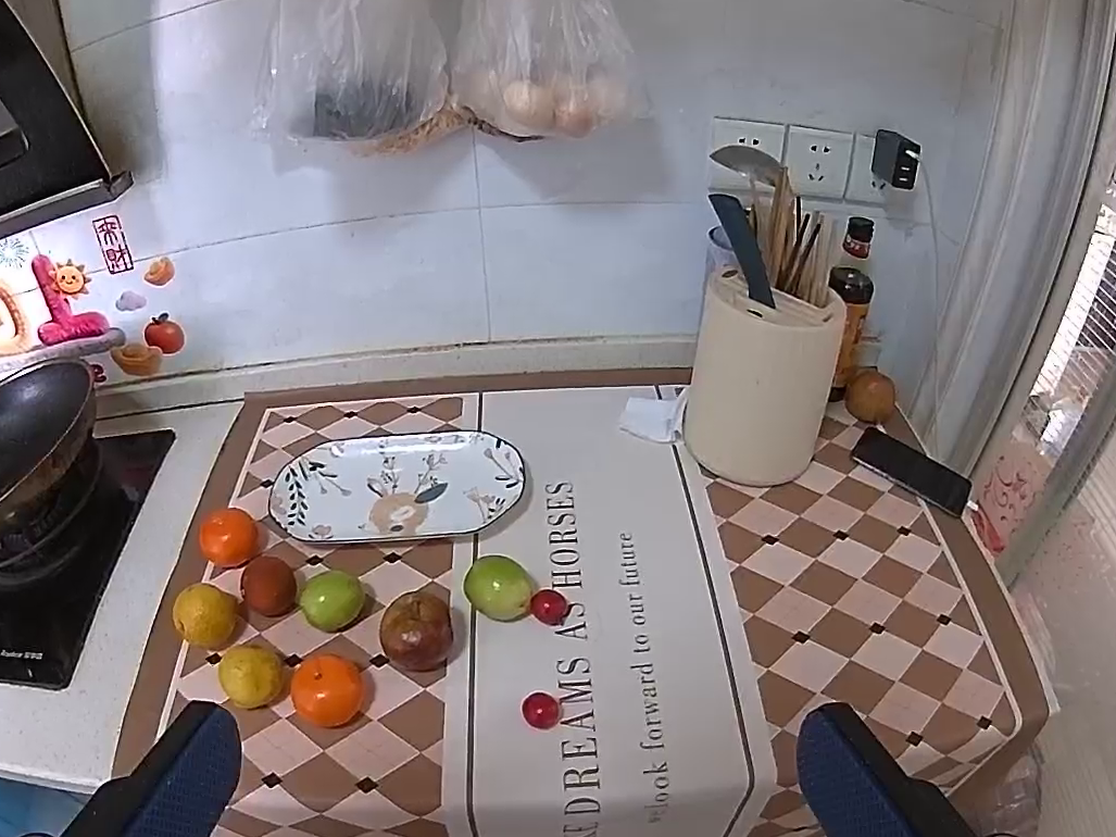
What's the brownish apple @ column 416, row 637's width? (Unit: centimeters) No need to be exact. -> 6 cm
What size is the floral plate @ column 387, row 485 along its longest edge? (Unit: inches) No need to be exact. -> 11 in
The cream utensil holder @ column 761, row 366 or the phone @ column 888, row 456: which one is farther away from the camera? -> The phone
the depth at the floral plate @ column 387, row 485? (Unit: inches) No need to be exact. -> 29 in
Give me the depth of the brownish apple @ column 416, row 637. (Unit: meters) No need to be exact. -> 0.55 m
